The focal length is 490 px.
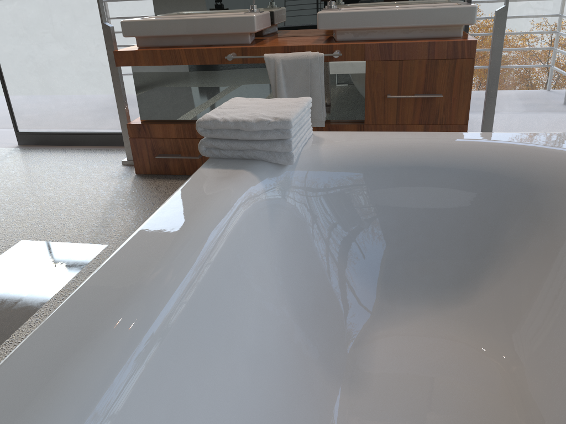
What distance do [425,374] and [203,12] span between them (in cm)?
243

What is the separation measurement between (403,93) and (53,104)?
325 inches

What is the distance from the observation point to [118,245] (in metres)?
2.10

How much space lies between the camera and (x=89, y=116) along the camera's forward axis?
8.48m

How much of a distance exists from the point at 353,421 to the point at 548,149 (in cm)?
95

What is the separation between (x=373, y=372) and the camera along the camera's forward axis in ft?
4.27

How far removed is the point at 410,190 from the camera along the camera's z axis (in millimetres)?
1541

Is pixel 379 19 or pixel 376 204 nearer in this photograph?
pixel 376 204

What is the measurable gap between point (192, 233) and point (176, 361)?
0.31 metres

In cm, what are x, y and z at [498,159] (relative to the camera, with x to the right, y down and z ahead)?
(65, -14, 147)

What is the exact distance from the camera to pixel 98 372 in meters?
0.69

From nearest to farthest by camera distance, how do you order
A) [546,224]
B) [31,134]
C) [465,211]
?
1. [546,224]
2. [465,211]
3. [31,134]

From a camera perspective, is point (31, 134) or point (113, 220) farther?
point (31, 134)

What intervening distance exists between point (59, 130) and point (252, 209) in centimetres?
814

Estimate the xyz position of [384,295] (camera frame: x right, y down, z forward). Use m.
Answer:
(0.32, 0.27, 1.52)

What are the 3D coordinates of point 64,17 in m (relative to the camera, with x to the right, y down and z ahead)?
(-2.45, -2.12, 5.48)

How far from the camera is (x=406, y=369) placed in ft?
4.30

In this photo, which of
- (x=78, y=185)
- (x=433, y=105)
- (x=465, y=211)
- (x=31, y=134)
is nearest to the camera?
(x=465, y=211)

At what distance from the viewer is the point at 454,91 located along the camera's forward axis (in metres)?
2.38

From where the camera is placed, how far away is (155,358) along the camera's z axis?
77 cm

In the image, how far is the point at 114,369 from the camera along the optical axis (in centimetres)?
70

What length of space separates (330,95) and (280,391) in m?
1.79

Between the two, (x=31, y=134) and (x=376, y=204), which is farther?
(x=31, y=134)
